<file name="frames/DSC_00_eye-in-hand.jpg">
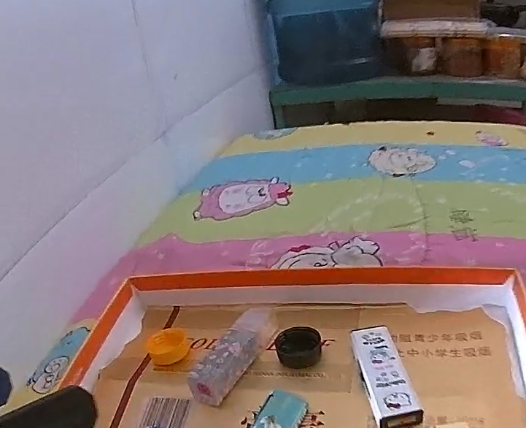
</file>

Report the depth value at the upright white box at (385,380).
About 23.0 centimeters
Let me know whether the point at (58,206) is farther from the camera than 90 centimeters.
No
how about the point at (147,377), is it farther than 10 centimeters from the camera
Yes
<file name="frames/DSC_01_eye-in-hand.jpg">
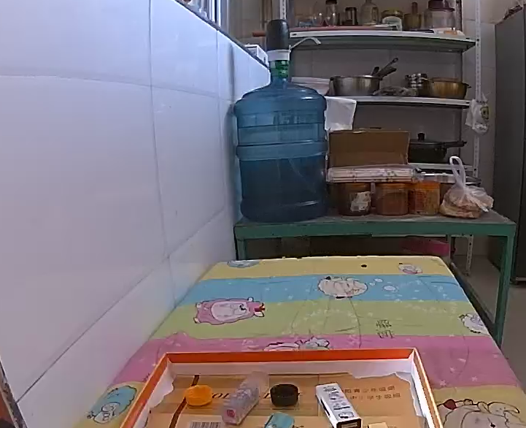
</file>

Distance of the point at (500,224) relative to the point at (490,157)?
About 132.9 centimeters
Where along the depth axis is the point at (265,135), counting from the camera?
About 127.7 centimeters
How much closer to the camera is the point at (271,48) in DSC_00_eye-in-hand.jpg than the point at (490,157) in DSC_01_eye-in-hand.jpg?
120.8 centimeters
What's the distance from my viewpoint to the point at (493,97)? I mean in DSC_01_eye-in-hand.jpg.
About 220.2 centimeters
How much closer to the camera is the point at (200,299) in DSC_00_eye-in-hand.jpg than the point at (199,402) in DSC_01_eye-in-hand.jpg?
10.1 centimeters
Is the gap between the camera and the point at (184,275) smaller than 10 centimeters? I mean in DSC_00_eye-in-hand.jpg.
No
